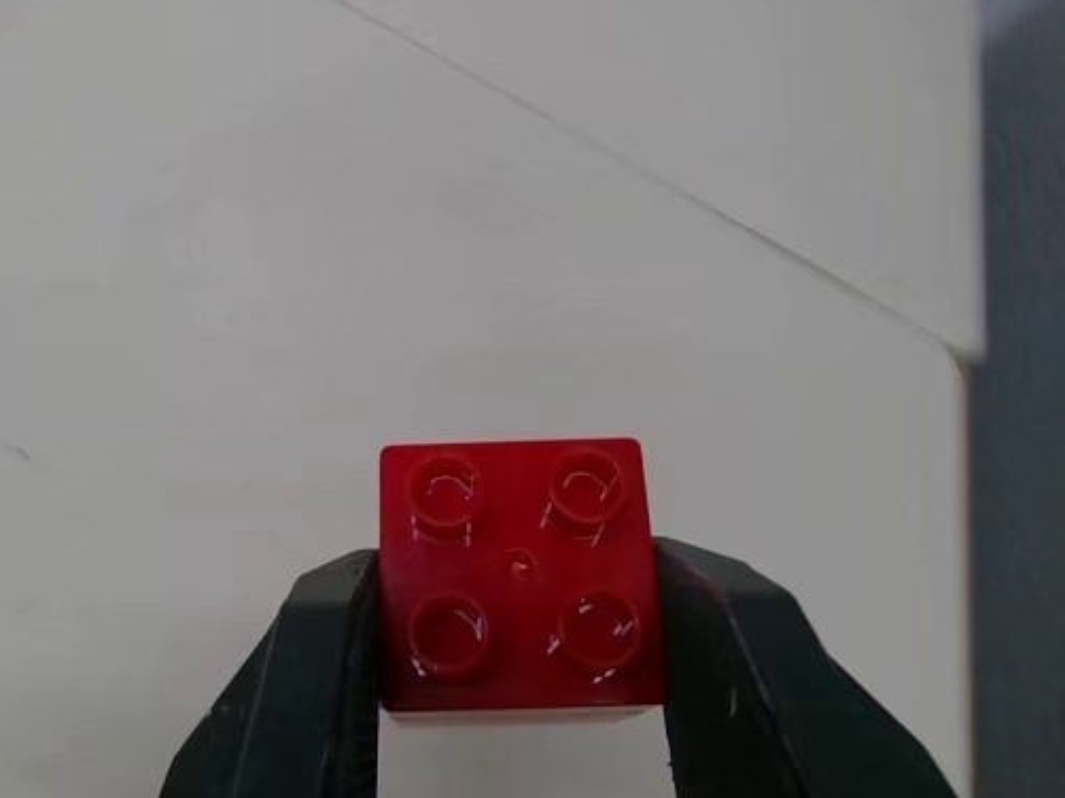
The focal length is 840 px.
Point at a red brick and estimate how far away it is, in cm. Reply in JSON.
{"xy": [516, 574], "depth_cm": 9.0}
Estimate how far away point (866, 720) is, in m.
0.064
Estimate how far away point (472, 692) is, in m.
0.086
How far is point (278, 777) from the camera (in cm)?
6.3
